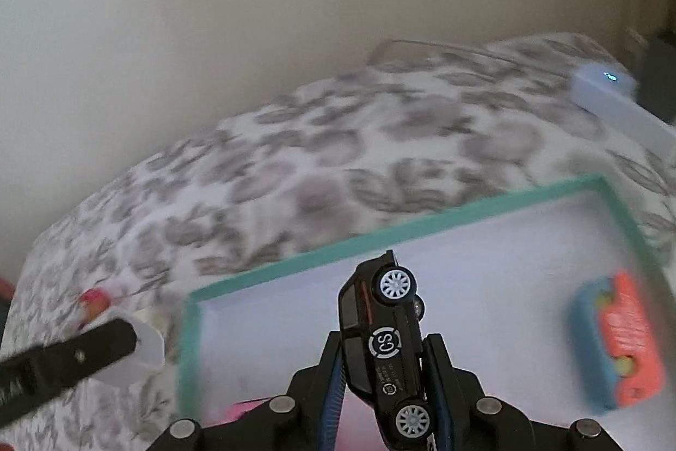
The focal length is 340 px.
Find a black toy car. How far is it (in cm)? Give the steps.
Location: (379, 303)
Opposite edges: (344, 363), (421, 355)
Apparent size = sqrt((421 - 344)**2 + (363 - 355)**2) = 77 px
True size ~ 2.5 cm
Depth = focal length * true size / apparent size = 340 * 2.5 / 77 = 11.0 cm
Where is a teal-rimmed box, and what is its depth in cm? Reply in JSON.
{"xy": [576, 186], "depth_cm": 17.8}
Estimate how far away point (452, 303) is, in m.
0.19
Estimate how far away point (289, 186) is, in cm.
27.7
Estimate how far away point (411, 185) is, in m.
0.24
